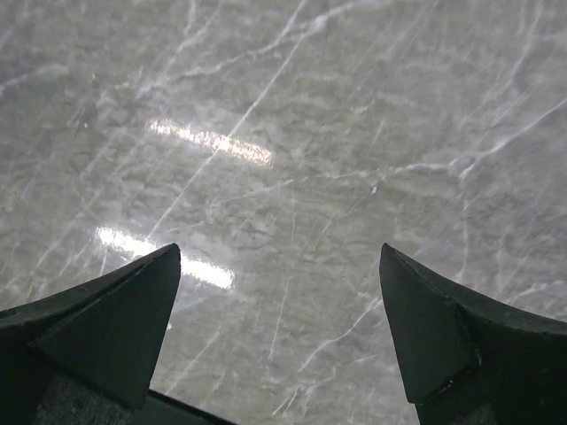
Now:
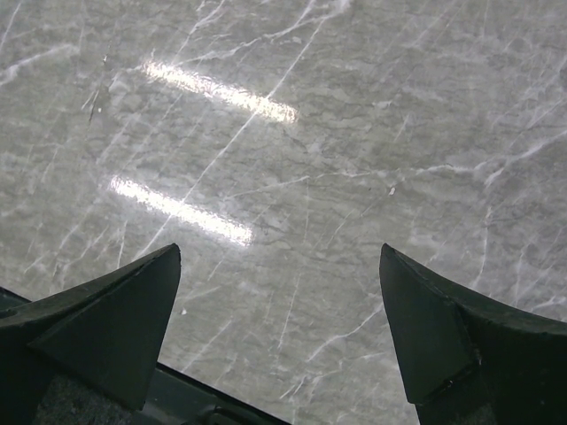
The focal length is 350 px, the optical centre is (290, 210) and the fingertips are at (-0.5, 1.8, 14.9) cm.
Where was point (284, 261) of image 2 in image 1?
[272, 265]
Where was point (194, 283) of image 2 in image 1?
[180, 295]
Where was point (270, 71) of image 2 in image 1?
[254, 83]
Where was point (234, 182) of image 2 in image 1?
[220, 189]
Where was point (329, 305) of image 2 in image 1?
[319, 307]
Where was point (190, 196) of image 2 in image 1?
[177, 204]
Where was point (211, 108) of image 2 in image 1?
[197, 119]
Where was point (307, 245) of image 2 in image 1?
[295, 248]
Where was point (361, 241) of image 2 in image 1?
[348, 240]
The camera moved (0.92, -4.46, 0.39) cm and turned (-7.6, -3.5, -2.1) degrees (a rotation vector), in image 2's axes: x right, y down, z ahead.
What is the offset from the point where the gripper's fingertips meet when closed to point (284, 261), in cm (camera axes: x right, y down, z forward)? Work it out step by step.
Same point in image 1: (272, 265)
Lens distortion: small
Corrected for the turn = (272, 265) rotated by (7.6, 3.5, 2.1) degrees = (292, 218)
Disparity in y = 218 - 261 = -43 px
Pixels from centre = 218 - 210 = 8 px
Depth = (focal length × move down - pixels from centre × move ahead) / disparity = (350 × (-4.46) - 8 × 0.39) / (-43) = (-1561 - 3.12) / (-43) = -1564.12 / (-43) = 36.4 cm
Right of the camera = (x - centre x) × depth / focal length = (284 - 290) × 36.4 / 350 = -0.6 cm
Down from the camera = (y - centre y) × depth / focal length = (261 - 210) × 36.4 / 350 = 5.3 cm
From the fingertips = (right, down, depth) - fingertips = (-0.6, 5.3, 36.4) - (-0.5, 1.8, 14.9) = (-0.1, 3.5, 21.5) cm
Would closing now pinch that exact spot? no
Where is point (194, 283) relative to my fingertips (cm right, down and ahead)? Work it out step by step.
Same point in image 1: (180, 295)
Lens distortion: small
Corrected for the turn = (180, 295) rotated by (7.6, 3.5, 2.1) degrees = (203, 243)
Disparity in y = 243 - 283 = -40 px
Pixels from centre = 243 - 210 = 33 px
Depth = (focal length × move down - pixels from centre × move ahead) / disparity = (350 × (-4.46) - 33 × 0.39) / (-40) = (-1561 - 12.87) / (-40) = -1573.87 / (-40) = 39.3 cm
Right of the camera = (x - centre x) × depth / focal length = (194 - 290) × 39.3 / 350 = -10.8 cm
Down from the camera = (y - centre y) × depth / focal length = (283 - 210) × 39.3 / 350 = 8.2 cm
From the fingertips = (right, down, depth) - fingertips = (-10.8, 8.2, 39.3) - (-0.5, 1.8, 14.9) = (-10.3, 6.4, 24.4) cm
Would closing now pinch that exact spot? no
